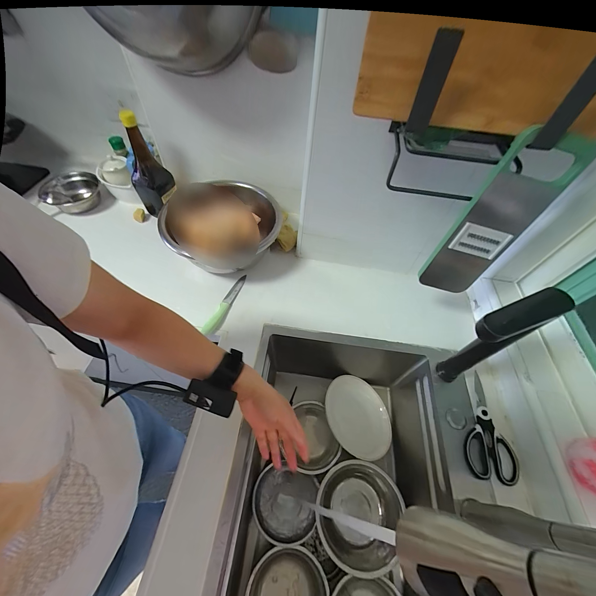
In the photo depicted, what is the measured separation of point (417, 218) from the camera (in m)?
0.594

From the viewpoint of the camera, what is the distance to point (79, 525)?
0.242 m

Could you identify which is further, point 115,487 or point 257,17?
point 257,17

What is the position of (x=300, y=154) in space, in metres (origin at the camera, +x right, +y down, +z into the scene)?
(0.006, -0.377, 0.677)

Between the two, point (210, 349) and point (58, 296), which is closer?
point (58, 296)

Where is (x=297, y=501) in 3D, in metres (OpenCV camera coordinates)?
(-0.002, 0.457, 0.577)

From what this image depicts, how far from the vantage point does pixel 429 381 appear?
57.1 centimetres

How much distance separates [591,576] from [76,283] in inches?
15.65

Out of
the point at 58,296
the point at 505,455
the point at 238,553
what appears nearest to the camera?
the point at 58,296

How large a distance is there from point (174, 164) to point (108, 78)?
0.220 m

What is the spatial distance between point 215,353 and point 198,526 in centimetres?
29.8

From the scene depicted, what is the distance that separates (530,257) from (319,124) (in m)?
0.554

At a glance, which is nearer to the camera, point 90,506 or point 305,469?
point 90,506

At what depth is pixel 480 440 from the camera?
1.590 feet

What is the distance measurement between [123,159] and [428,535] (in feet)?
3.454

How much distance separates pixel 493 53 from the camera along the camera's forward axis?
299mm

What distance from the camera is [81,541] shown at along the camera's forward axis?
0.776 ft

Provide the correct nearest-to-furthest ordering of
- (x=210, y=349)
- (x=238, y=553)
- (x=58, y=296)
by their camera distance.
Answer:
(x=58, y=296) → (x=210, y=349) → (x=238, y=553)

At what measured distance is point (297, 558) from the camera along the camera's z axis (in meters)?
0.536

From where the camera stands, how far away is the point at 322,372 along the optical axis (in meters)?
0.720

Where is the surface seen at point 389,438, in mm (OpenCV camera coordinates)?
(222, 339, 622)

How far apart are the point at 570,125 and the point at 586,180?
201 mm

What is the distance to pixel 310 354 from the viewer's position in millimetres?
677
